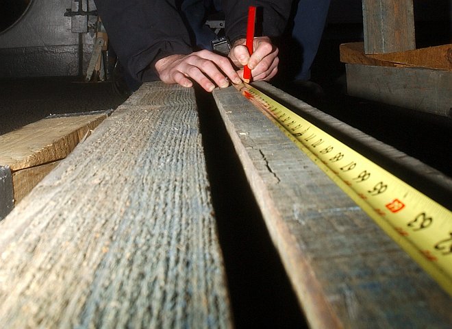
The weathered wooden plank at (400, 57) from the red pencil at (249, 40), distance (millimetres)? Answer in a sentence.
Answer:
The actual distance between the weathered wooden plank at (400, 57) and the red pencil at (249, 40) is close to 350 mm.
